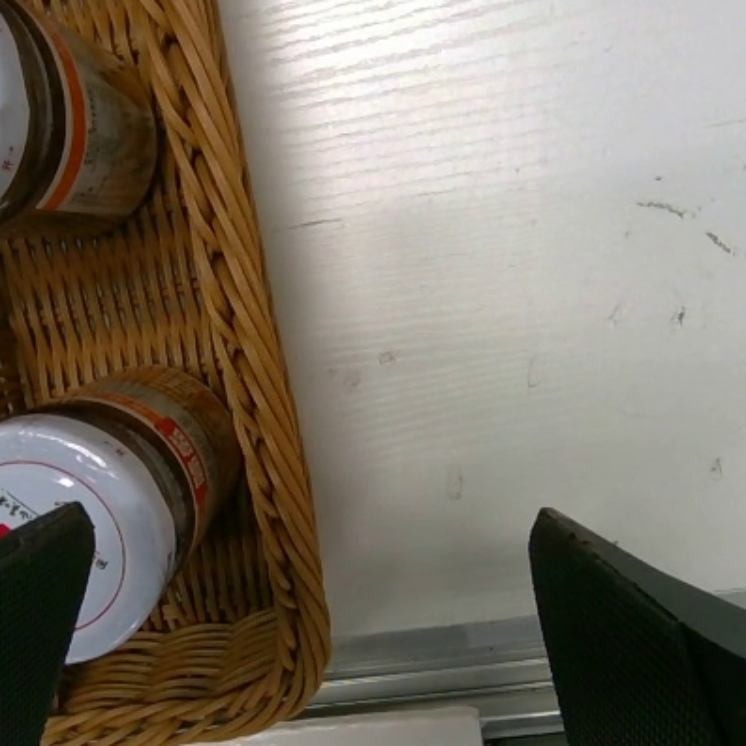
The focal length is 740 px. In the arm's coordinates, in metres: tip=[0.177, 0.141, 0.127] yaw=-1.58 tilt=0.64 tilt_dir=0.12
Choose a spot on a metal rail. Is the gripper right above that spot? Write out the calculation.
Metal rail: at (510, 673)
Going straight down, the gripper lands at: (356, 408)
Error right in the image ≈ 0.061 m
Error up in the image ≈ -0.105 m
Image right, in the arm's axes = (cos(yaw), sin(yaw)) = (cos(-1.58), sin(-1.58)) = (-0.009, -1.000)
Image up, in the arm's axes = (-sin(yaw), cos(yaw)) = (1.000, -0.009)
Move = error right · image right + error up · image up = 0.061 · (-0.009, -1.000) + (-0.105) · (1.000, -0.009) = (-0.106, -0.060) m
Target = tip + move = (0.177, 0.141) + (-0.106, -0.060) = (0.071, 0.081) m
Length of the move = √((-0.106)² + (-0.060)²) = 0.122 m
Lined up (within 0.02 m)? 0.122 ≥ 0.02, so no
